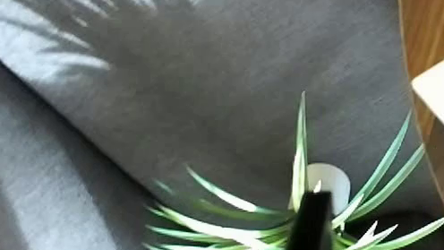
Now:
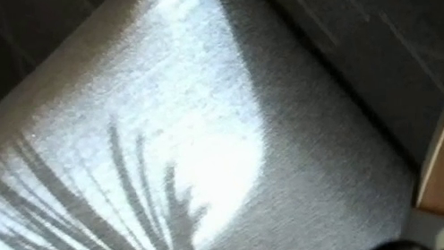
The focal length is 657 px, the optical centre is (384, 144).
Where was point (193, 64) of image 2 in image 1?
out of view
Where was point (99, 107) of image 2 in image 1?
out of view
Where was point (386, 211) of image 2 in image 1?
out of view
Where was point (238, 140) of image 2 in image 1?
out of view
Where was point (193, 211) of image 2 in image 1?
out of view
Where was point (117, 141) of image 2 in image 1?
out of view
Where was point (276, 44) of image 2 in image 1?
out of view
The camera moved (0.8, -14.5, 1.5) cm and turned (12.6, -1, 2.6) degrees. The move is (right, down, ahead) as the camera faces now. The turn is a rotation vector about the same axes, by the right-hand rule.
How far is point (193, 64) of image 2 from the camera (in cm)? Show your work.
In image 1: out of view, so can't triangulate
Depth by eye ≈ 92.3 cm
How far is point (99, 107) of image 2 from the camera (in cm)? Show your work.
In image 1: out of view, so can't triangulate
Depth by eye ≈ 94.2 cm
